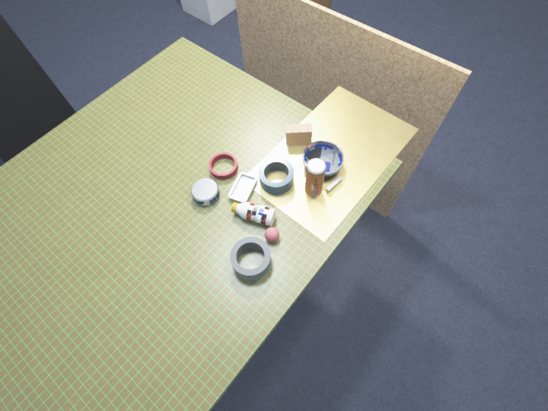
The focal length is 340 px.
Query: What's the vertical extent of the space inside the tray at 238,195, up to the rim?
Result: 0.009 m
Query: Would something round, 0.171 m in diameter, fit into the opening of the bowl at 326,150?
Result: no
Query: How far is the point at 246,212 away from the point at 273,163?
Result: 0.189 m
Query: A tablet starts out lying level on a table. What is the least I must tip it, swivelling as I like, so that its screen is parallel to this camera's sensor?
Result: 28 degrees
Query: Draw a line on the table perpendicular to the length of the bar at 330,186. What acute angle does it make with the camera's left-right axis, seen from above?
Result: 50 degrees
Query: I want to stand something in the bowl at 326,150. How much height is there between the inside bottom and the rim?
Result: 0.039 m
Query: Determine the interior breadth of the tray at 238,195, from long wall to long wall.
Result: 0.047 m
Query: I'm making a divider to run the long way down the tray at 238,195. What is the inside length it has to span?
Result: 0.085 m
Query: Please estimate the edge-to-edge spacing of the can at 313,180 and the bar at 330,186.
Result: 0.011 m
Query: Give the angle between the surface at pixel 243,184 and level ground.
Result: 1 degree
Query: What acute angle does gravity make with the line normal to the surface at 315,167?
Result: 1 degree
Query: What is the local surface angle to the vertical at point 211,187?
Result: 90 degrees
